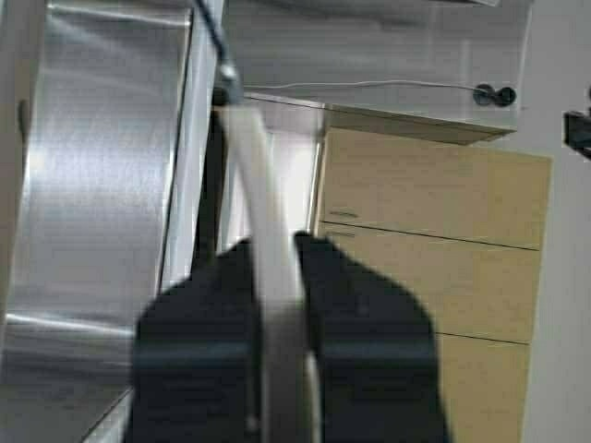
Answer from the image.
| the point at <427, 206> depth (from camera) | 74.4 in. |
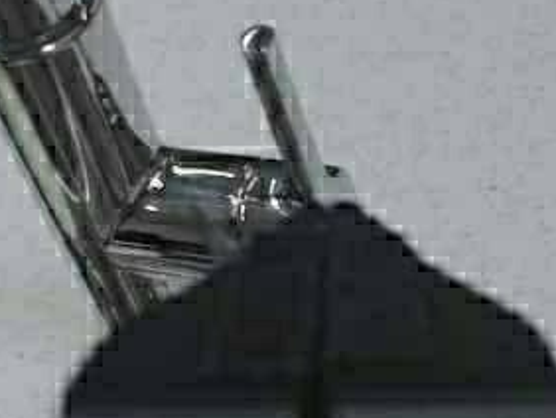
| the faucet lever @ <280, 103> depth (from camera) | 12.0 in. |
